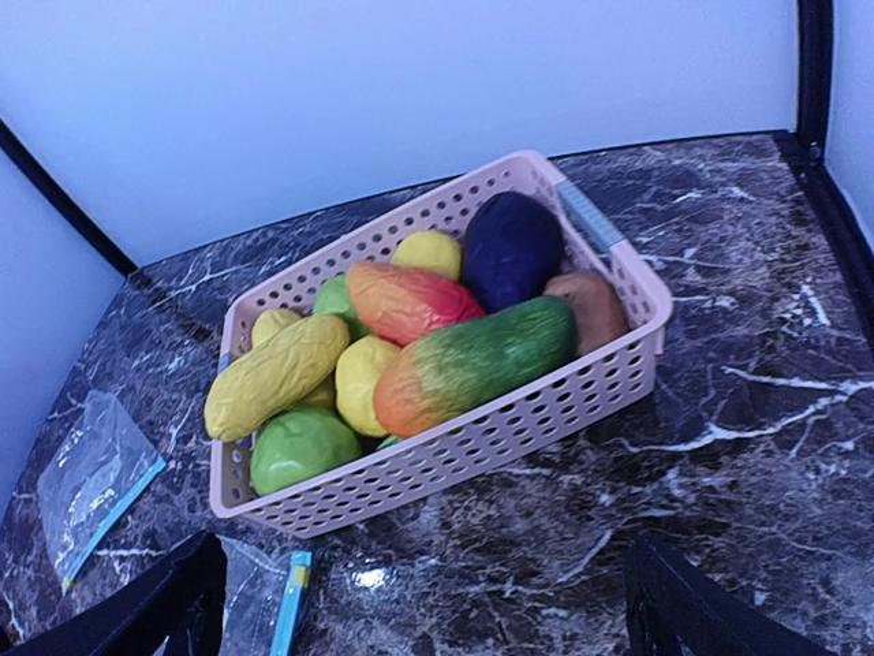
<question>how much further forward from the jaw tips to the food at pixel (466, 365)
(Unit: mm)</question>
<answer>Roughly 138 millimeters ahead of the tips.</answer>
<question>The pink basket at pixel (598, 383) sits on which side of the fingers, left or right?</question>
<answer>Should be right.</answer>
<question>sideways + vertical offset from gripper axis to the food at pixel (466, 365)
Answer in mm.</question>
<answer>The sideways and vertical offset from the gripper's axis to the food at pixel (466, 365) is 20 millimeters right and 28 millimeters down.</answer>
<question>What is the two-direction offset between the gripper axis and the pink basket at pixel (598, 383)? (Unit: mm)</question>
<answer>It's 95 millimeters right and 45 millimeters down in the gripper's frame.</answer>
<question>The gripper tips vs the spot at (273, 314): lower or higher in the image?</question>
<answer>In the image, the gripper tips appear lower than the spot at (273, 314).</answer>
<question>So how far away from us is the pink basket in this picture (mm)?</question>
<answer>244 millimeters.</answer>
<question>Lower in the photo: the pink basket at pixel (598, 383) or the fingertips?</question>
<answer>In the photo, the fingertips appear lower than the pink basket at pixel (598, 383).</answer>
